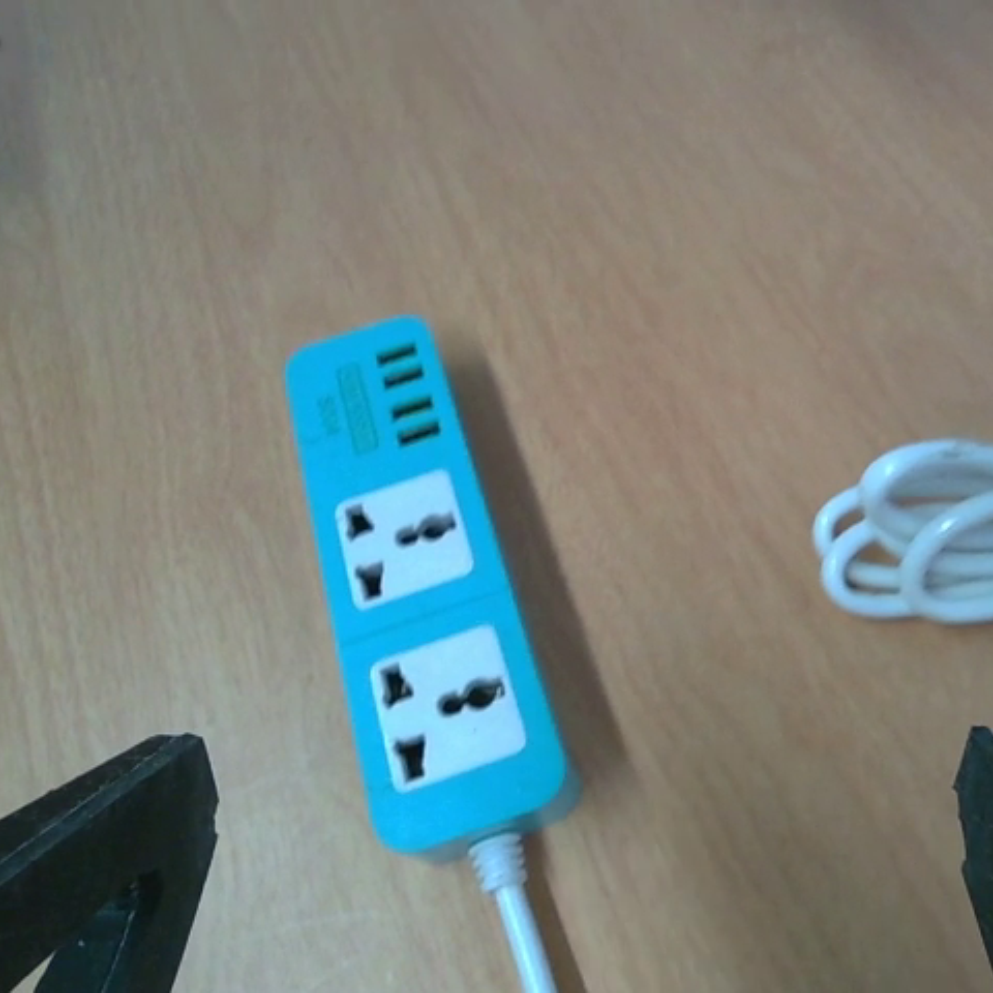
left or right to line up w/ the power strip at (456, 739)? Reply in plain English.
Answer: It's left for the power strip at (456, 739).
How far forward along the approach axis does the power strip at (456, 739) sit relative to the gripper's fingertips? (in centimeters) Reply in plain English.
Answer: 8.2 cm along the approach axis.
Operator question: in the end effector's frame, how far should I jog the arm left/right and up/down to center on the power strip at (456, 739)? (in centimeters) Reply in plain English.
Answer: Move 3.1 cm left and 7.0 cm down.
